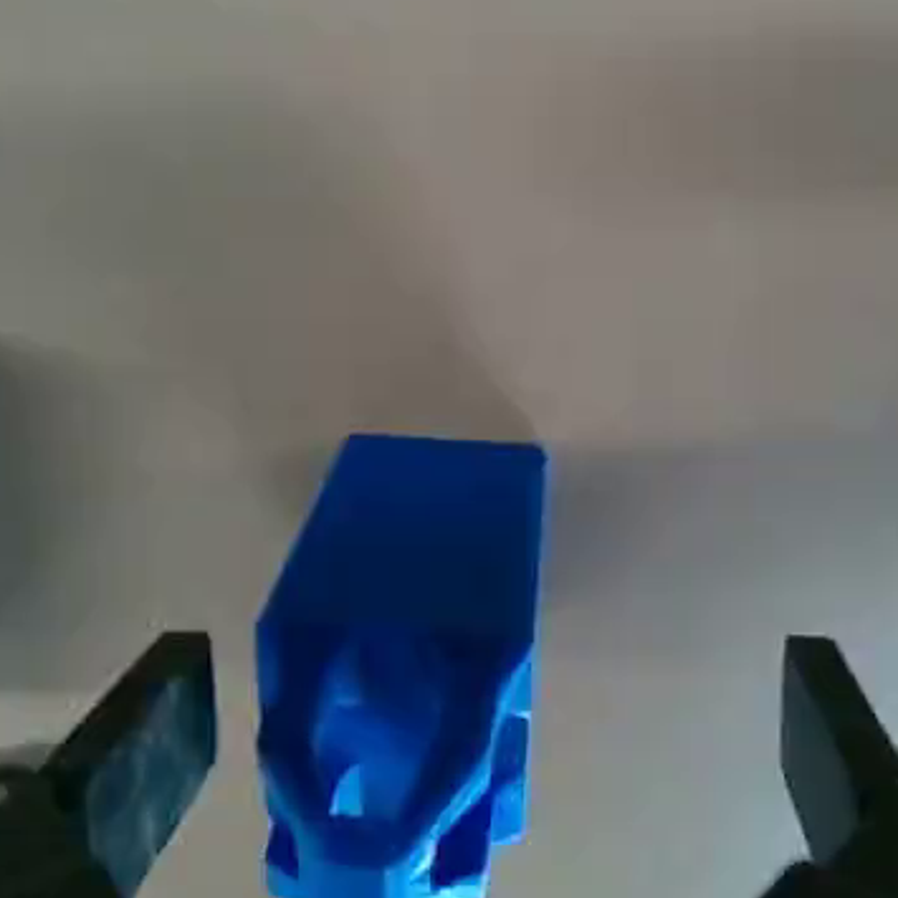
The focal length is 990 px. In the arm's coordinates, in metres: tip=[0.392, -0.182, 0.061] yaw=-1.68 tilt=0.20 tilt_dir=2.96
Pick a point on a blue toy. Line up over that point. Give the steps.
Blue toy: pixel (400, 671)
Spot straight below the gripper: (503, 651)
Error right in the picture: about -0.016 m
Error up in the picture: about -0.001 m
Picture right, in the arm's axes = (cos(yaw), sin(yaw)) = (cos(-1.68), sin(-1.68)) = (-0.109, -0.994)
Picture up, in the arm's axes = (-sin(yaw), cos(yaw)) = (0.994, -0.109)
Move = error right * picture right + error up * picture up = -0.016 * (-0.109, -0.994) + (-0.001) * (0.994, -0.109) = (0.001, 0.016) m
Target = tip + move = (0.392, -0.182) + (0.001, 0.016) = (0.393, -0.166) m
Length of the move = sqrt(0.001^2 + 0.016^2) = 0.016 m
Lined up before the move (within 0.02 m)? 0.016 < 0.02, so yes
